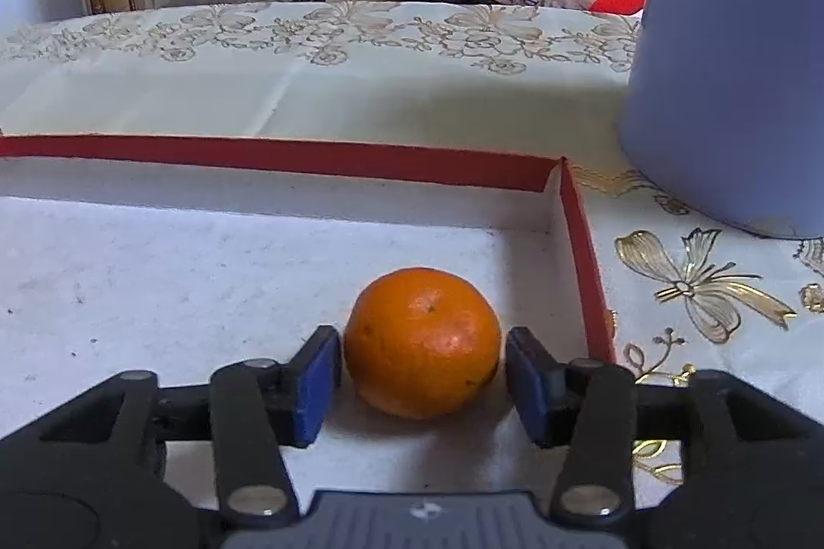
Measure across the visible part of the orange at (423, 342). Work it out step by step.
Physical span ~ 4.1 cm
Endpoints: (423, 267), (423, 420)
Span in the image = 420 - 267 = 153 px
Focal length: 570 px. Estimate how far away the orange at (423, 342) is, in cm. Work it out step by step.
Depth = focal length * physical span / span in the image = 570 * 4.1 / 153 = 15.3 cm
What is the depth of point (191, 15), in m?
0.482
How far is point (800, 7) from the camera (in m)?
0.186
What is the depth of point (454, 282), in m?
0.147
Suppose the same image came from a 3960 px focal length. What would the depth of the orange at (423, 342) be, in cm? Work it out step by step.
Depth = focal length * physical span / span in the image = 3960 * 4.1 / 153 = 106.1 cm
